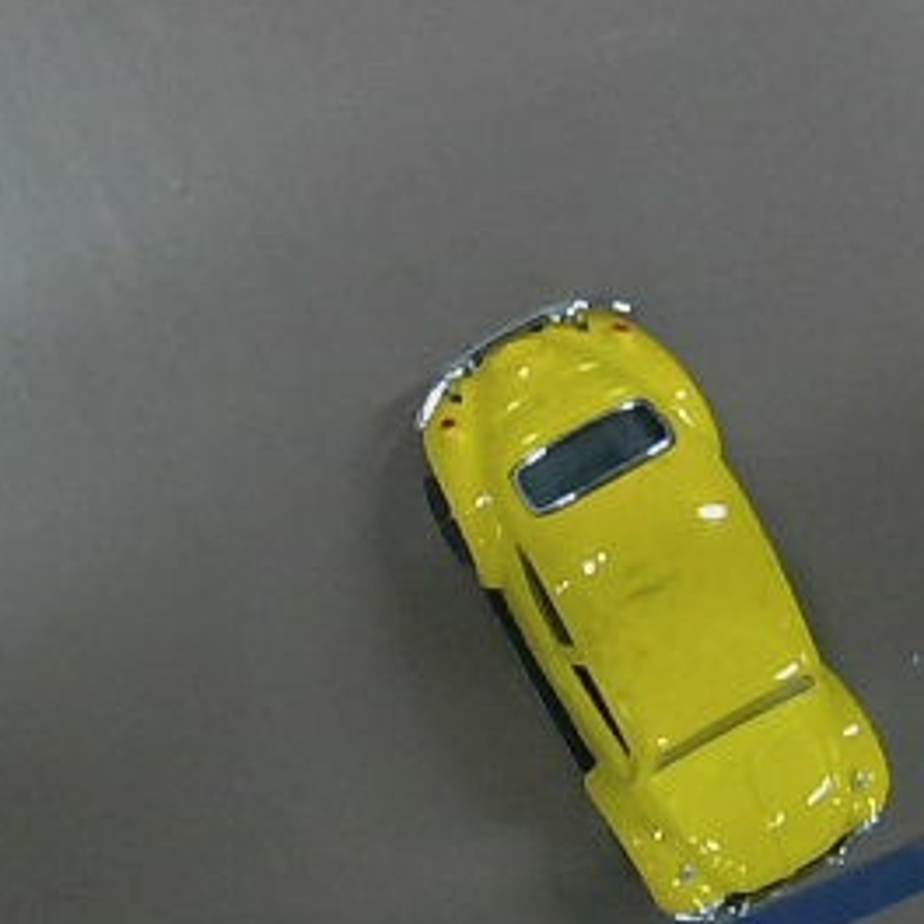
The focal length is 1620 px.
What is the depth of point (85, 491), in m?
0.29
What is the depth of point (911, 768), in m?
0.30
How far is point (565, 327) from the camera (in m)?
0.28
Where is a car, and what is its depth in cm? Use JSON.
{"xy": [600, 519], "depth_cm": 25.9}
